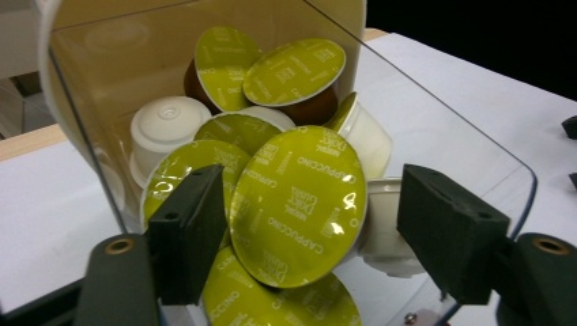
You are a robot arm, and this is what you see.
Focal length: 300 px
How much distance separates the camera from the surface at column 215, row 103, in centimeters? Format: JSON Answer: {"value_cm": 14.2}
